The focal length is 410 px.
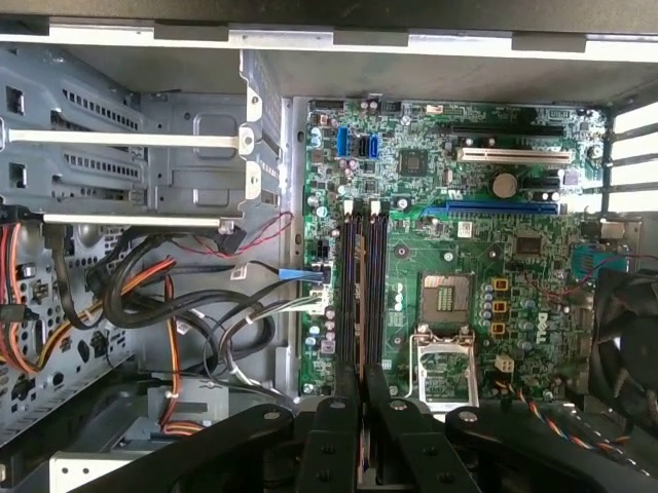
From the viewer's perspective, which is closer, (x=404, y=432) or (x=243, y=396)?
(x=404, y=432)

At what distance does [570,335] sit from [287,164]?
27.8 cm

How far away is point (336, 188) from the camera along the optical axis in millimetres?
327

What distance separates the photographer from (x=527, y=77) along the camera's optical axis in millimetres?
269

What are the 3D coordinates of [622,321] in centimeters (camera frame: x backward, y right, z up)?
(-26.2, 19.1, -4.7)

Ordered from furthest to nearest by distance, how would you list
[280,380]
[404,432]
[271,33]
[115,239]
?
[280,380], [115,239], [271,33], [404,432]

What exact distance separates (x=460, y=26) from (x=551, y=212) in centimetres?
20.9

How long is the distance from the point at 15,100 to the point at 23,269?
3.57 inches

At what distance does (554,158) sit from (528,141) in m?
0.024

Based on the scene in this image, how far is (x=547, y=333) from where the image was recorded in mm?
340

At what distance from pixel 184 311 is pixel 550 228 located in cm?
29.5

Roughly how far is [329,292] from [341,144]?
11.9 cm

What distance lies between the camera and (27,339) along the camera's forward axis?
0.232m

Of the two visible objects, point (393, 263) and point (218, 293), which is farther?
point (393, 263)

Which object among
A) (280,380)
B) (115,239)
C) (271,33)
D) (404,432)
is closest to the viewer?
(404,432)

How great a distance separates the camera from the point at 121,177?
0.972 feet

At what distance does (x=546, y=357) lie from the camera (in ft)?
1.121

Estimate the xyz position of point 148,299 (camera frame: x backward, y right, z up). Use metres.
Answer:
(-0.313, -0.140, -0.038)

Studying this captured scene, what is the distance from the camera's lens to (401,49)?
0.571ft

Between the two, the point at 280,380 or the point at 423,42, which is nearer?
the point at 423,42

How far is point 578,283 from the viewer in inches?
12.98

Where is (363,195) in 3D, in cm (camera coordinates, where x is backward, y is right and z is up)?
(-32.9, 2.7, 4.5)

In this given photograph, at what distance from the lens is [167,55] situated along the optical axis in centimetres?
24.3
